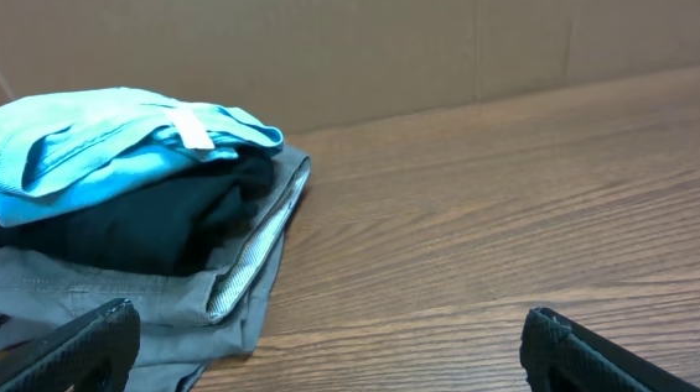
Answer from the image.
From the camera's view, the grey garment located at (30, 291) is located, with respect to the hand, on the left.
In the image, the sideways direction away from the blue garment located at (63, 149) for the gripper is right.
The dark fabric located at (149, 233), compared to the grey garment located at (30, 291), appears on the right side in the image.
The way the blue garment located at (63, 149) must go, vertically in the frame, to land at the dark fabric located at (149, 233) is down.
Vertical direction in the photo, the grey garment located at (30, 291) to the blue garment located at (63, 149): up.
